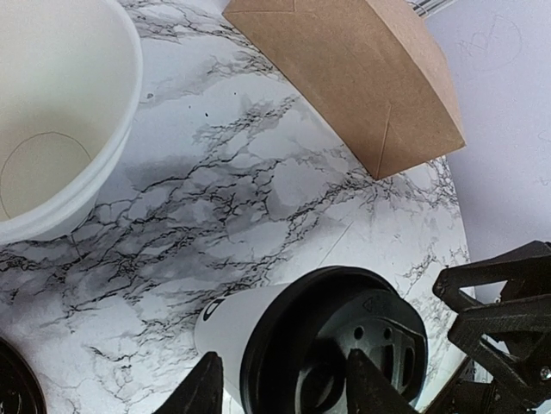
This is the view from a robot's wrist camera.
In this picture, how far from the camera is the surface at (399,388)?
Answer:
10.6 cm
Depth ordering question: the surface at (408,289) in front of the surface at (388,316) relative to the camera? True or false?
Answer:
false
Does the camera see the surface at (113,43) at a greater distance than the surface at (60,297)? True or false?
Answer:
false
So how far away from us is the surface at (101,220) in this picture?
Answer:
16.3 cm
